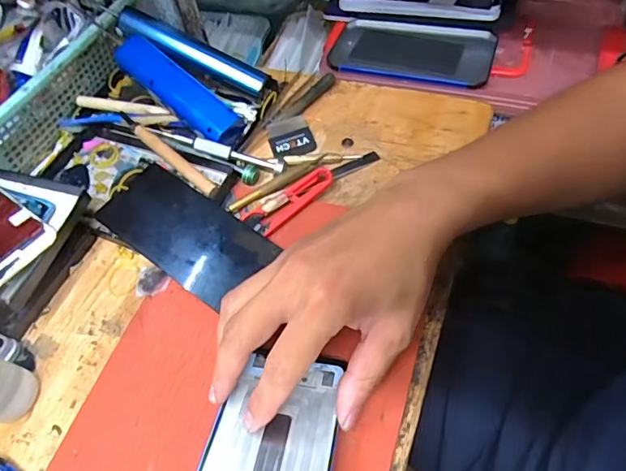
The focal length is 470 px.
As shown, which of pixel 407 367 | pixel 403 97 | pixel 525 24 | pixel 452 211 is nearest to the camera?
pixel 452 211

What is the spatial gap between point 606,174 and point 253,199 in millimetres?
263

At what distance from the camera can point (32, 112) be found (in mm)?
424

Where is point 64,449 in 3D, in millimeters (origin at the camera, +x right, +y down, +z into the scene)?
(-160, 137, 304)

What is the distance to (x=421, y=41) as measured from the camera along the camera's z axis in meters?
0.536

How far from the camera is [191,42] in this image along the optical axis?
445mm

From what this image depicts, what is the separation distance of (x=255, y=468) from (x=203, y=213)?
0.191 m

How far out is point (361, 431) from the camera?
29.0cm

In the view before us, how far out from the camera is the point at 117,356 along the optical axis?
333 mm

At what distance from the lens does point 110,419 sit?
12.13 inches

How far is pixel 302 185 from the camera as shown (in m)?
0.387

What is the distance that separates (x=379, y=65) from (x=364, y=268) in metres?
0.331

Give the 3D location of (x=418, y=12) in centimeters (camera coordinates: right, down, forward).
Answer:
(11.7, -24.8, 52.7)

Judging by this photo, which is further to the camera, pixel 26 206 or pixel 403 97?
pixel 403 97

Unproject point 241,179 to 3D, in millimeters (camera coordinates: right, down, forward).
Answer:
(-62, -48, 410)

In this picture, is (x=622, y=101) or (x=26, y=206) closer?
(x=622, y=101)

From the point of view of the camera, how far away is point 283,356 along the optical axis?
0.253 meters

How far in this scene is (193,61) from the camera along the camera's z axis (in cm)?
44.9

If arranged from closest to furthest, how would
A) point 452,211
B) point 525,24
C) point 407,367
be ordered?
point 452,211, point 407,367, point 525,24

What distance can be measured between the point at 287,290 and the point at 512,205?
159 millimetres

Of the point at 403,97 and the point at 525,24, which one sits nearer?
the point at 403,97

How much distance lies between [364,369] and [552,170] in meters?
0.177

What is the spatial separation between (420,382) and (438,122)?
0.783ft
